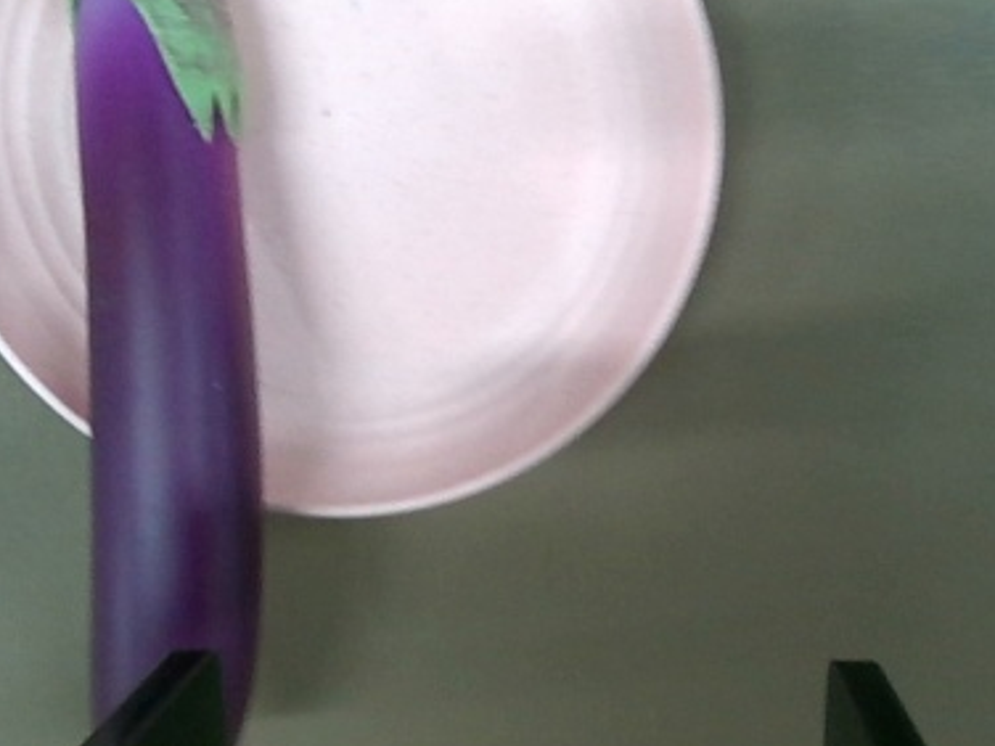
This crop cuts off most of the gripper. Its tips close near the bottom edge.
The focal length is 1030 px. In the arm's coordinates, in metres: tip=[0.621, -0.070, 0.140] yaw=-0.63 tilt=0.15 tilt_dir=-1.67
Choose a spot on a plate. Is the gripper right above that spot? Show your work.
Plate: at (485, 133)
Spot straight below the gripper: (519, 471)
Error right in the image ≈ -0.005 m
Error up in the image ≈ 0.089 m
Image right, in the arm's axes = (cos(yaw), sin(yaw)) = (cos(-0.63), sin(-0.63)) = (0.808, -0.589)
Image up, in the arm's axes = (-sin(yaw), cos(yaw)) = (0.589, 0.808)
Move = error right × image right + error up × image up = -0.005 × (0.808, -0.589) + 0.089 × (0.589, 0.808) = (0.048, 0.075) m
New position = tip + move = (0.621, -0.070) + (0.048, 0.075) = (0.669, 0.005) m
Length of the move = √(0.048² + 0.075²) = 0.089 m
Lined up (within 0.02 m)? 0.089 ≥ 0.02, so no
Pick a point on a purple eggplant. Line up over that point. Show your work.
Purple eggplant: at (173, 392)
Spot straight below the gripper: (519, 471)
Error right in the image ≈ -0.078 m
Error up in the image ≈ 0.034 m
Image right, in the arm's axes = (cos(yaw), sin(yaw)) = (cos(-0.63), sin(-0.63)) = (0.808, -0.589)
Image up, in the arm's axes = (-sin(yaw), cos(yaw)) = (0.589, 0.808)
Move = error right × image right + error up × image up = -0.078 × (0.808, -0.589) + 0.034 × (0.589, 0.808) = (-0.043, 0.073) m
New position = tip + move = (0.621, -0.070) + (-0.043, 0.073) = (0.578, 0.003) m
Length of the move = √((-0.043)² + 0.073²) = 0.085 m
Lined up already (within 0.02 m)? 0.085 ≥ 0.02, so no
